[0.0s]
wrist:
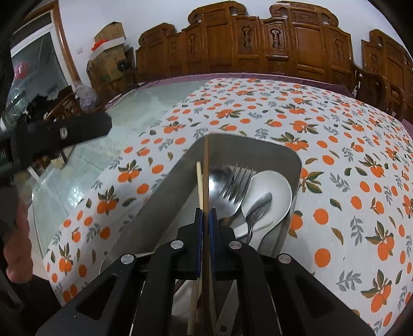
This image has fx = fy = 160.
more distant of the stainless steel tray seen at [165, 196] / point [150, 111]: point [150, 111]
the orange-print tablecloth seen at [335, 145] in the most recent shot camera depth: 8 inches
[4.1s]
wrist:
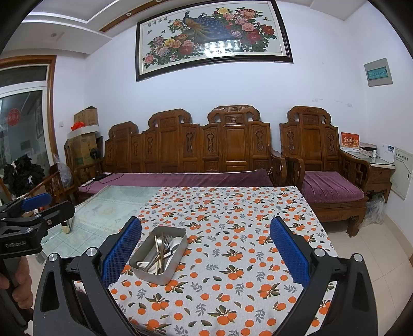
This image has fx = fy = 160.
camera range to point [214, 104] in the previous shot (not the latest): 15 inches
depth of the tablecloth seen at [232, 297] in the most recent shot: 12 inches
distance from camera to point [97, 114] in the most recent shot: 74 inches
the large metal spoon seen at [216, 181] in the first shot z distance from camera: 7 inches
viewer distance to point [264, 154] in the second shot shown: 57 inches
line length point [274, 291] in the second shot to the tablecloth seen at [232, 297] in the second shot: 4 inches
